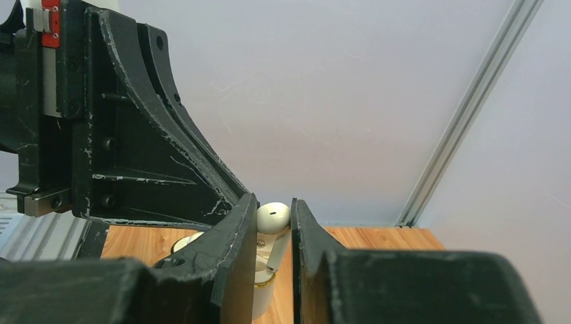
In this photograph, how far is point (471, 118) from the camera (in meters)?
0.682

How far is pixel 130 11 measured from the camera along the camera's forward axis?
456mm

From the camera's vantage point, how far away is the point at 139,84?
0.484 feet

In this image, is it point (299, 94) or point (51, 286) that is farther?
point (299, 94)

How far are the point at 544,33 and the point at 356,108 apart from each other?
1.170 feet

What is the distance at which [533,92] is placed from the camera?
57.4cm

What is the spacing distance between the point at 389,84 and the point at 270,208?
54.8 centimetres

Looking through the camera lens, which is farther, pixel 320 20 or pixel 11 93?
pixel 320 20

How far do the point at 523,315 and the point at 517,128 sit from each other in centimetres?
70.8

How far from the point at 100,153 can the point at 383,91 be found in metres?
0.567

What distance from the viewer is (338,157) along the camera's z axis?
674 millimetres

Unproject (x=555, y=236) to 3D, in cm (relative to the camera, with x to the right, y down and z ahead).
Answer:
(45.4, 12.5, 52.0)

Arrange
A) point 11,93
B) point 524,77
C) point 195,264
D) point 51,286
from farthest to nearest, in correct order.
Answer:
1. point 524,77
2. point 11,93
3. point 195,264
4. point 51,286

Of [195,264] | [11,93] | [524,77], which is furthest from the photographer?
[524,77]

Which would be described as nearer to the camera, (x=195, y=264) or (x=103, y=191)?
(x=195, y=264)

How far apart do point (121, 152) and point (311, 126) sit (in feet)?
1.592

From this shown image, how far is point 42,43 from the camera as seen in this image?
132 millimetres

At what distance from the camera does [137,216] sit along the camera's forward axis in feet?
0.537

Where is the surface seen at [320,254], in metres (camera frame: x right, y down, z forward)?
(0.009, 0.023, 0.080)

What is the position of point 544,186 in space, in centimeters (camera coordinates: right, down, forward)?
(45.4, 4.3, 54.2)

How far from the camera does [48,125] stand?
14.2 cm

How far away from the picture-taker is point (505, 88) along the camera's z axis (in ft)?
2.042

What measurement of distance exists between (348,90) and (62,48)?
0.525 m
